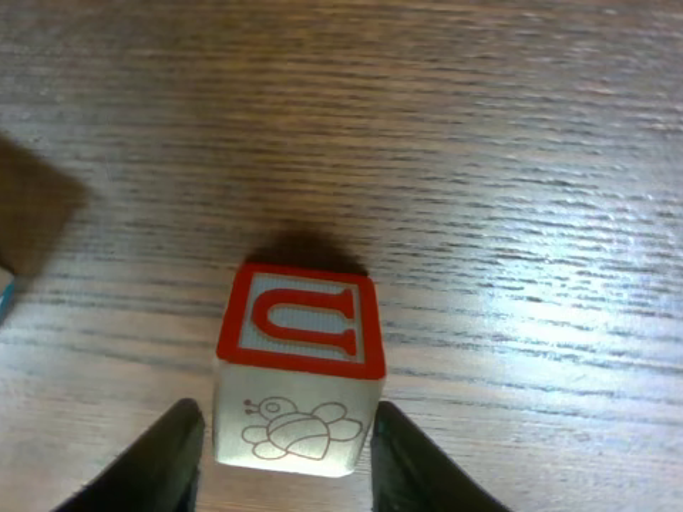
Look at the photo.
Question: the cube at (302, 360) how wide
In cm, please.
Answer: Best guess: 2.9 cm.

Question: Estimate the camera's range to the cube at (302, 360). In cm, please.
Answer: That's 8.1 cm.

Question: Let me know the length of the cube at (302, 360). In cm, please.
Answer: Estimated 4.0 cm.

